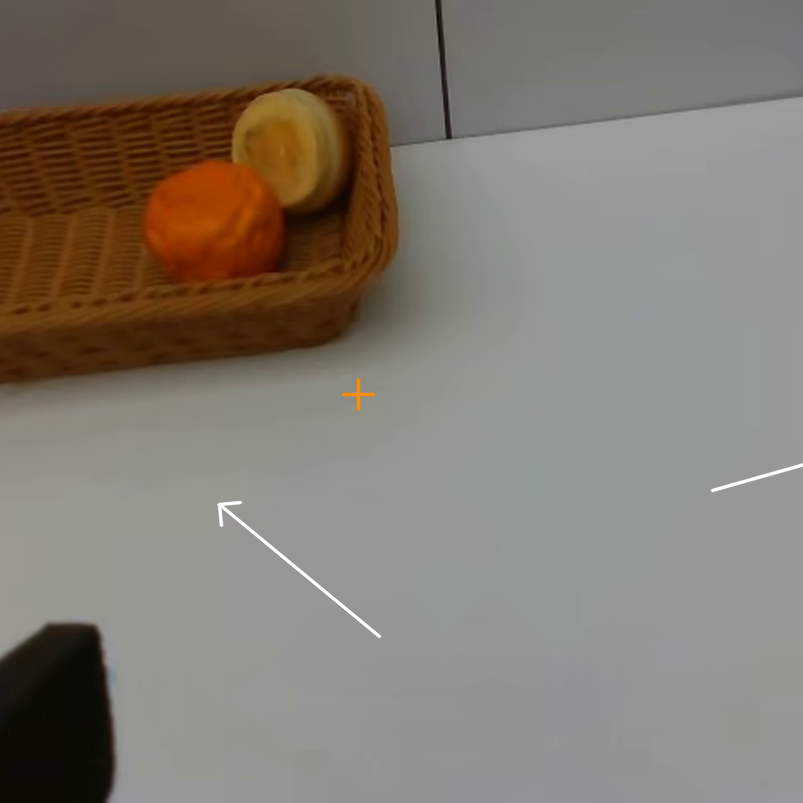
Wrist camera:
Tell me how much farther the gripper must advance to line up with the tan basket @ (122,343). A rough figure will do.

The tan basket @ (122,343): 0.39 m.

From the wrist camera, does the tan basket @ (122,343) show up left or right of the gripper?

Left, I think.

